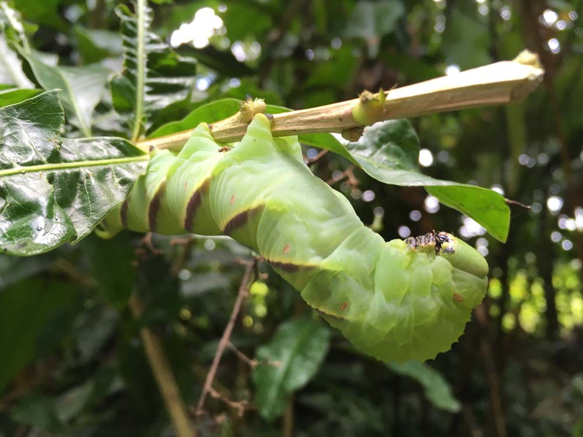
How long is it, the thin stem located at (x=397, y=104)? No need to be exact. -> about 10 cm
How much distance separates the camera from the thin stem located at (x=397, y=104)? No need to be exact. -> about 17 cm
